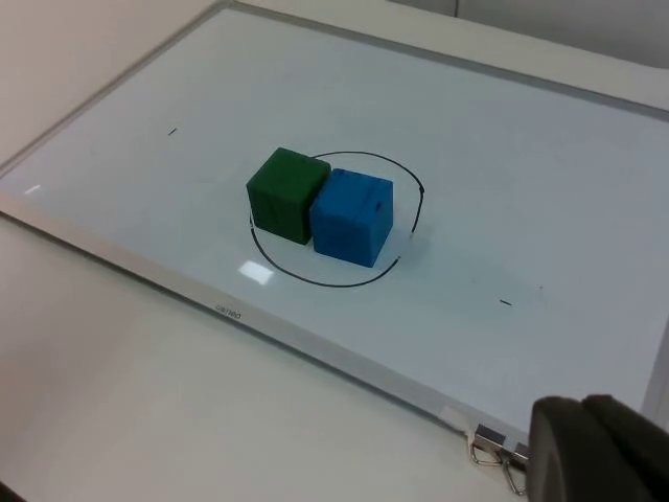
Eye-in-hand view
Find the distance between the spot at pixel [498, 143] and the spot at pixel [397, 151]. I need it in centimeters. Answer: 9.3 cm
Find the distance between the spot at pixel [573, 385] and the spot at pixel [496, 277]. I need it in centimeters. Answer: 10.0 cm
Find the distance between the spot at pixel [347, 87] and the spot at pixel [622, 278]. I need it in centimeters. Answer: 33.4 cm
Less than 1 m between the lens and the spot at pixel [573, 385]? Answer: Yes
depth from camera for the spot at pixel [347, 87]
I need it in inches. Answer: 26.1 in
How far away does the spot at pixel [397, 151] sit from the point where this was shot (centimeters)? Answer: 59.3 cm
